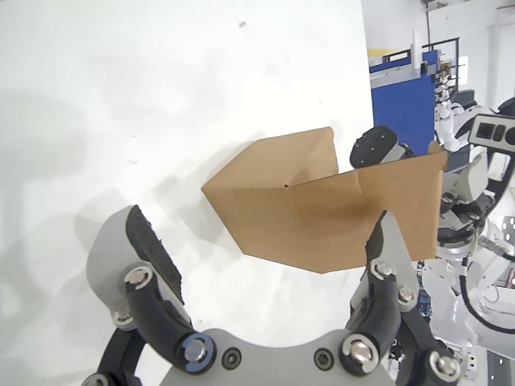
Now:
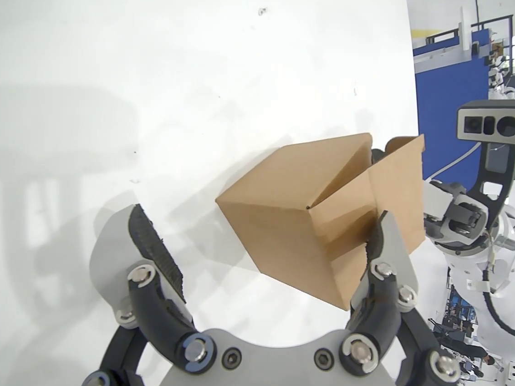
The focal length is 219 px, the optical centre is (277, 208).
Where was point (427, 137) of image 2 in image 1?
hidden
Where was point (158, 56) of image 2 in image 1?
[151, 54]
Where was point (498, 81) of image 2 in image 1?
[444, 97]
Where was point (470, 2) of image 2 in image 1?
[422, 24]
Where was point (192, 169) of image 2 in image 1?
[179, 157]
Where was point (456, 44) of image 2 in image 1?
[408, 63]
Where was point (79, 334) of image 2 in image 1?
[72, 308]
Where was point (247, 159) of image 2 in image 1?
[227, 152]
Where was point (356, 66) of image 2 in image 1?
[320, 78]
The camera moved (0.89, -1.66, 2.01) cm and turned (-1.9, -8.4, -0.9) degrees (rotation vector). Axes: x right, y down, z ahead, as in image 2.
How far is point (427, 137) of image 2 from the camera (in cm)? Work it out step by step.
Match in image 1: hidden, so can't triangulate
Depth by eye ≈ 97.6 cm
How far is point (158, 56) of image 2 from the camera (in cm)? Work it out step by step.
Match in image 1: (151, 54)
Lens distortion: too large to triangulate
Depth by eye ≈ 11.7 cm
